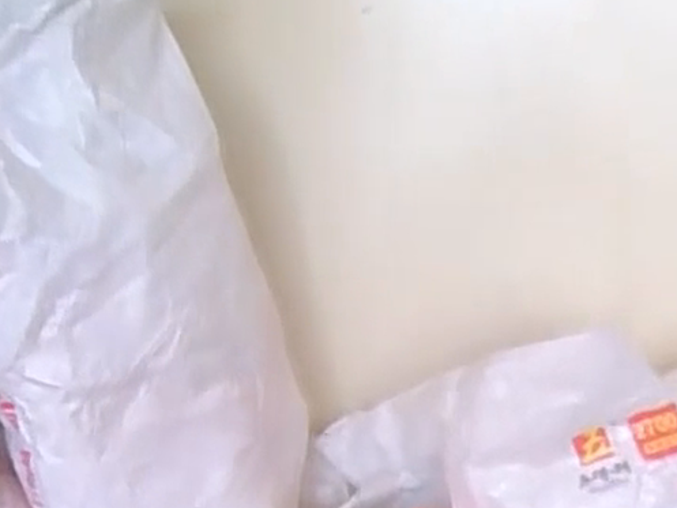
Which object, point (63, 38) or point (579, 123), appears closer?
point (63, 38)

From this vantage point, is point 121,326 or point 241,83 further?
point 241,83

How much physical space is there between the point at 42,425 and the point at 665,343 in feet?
2.76

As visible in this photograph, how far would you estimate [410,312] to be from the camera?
1.36 metres

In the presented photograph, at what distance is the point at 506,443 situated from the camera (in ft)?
3.37

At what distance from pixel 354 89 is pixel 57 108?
1.542 ft

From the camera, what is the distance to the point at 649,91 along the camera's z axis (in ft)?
4.42

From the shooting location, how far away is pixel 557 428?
1016 millimetres

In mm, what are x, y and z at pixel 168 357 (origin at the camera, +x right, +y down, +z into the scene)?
(-170, 103, 983)

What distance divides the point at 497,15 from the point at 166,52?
18.57 inches

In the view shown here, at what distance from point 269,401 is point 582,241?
0.51m

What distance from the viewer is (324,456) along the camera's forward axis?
49.59 inches

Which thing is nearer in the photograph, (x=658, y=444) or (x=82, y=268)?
(x=82, y=268)

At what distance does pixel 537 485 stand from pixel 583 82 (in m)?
0.57

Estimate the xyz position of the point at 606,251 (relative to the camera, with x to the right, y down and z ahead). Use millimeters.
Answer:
(350, -1, 1369)

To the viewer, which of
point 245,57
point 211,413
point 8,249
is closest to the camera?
point 8,249

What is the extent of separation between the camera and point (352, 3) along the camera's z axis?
1.29m

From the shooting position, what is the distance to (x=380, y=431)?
46.88 inches

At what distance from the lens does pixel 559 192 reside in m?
1.36

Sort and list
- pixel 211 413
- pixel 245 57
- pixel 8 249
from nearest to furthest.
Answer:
pixel 8 249, pixel 211 413, pixel 245 57

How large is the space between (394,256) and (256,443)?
39.0 cm

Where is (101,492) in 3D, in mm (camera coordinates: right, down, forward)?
(-236, 238, 968)

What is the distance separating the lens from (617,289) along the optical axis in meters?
1.37
